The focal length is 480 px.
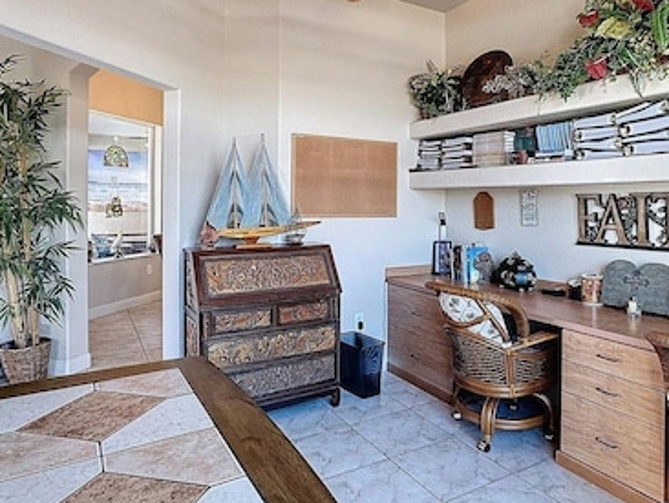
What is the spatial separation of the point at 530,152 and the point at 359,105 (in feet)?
4.79

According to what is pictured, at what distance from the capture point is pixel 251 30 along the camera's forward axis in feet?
11.6

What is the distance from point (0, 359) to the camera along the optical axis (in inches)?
139

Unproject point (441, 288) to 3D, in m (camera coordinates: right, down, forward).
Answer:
(0.63, 0.20, 2.75)

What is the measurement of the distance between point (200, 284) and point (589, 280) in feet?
7.71

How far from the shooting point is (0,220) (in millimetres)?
3412

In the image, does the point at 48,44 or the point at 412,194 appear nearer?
the point at 48,44

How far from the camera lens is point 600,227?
9.50ft

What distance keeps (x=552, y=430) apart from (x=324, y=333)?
151 cm

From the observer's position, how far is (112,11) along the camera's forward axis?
261 cm

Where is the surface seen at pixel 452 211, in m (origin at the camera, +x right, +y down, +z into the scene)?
(1.06, -0.37, 4.16)

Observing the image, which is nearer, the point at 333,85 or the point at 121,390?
the point at 121,390

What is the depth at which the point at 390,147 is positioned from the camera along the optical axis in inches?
156

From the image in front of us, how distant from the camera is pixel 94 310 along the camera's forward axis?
20.7ft

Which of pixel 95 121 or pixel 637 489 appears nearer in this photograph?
pixel 637 489

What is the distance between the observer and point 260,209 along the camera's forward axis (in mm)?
3367

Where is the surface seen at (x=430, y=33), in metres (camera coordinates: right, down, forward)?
(0.86, -1.94, 4.02)

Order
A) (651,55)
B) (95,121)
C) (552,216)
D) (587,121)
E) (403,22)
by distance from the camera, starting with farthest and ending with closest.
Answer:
(95,121) > (403,22) > (552,216) > (587,121) > (651,55)

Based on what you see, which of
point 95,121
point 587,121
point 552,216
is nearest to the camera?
point 587,121

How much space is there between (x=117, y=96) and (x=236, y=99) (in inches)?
118

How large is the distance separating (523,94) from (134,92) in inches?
196

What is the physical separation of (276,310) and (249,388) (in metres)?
0.50

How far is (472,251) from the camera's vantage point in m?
3.63
